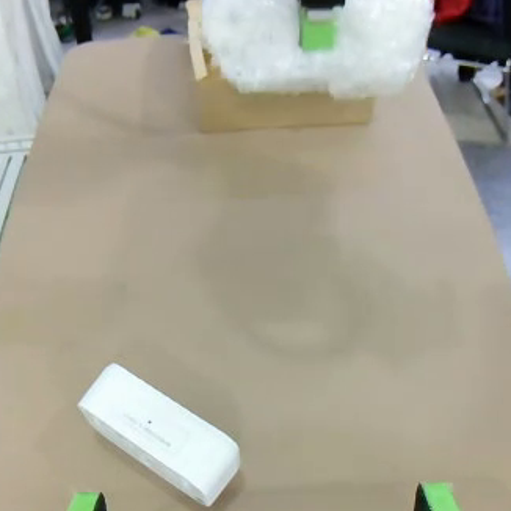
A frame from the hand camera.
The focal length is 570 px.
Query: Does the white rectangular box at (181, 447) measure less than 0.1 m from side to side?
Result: yes
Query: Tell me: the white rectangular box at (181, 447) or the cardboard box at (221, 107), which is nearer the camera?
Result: white rectangular box
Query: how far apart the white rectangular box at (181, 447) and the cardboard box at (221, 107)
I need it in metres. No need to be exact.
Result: 0.48
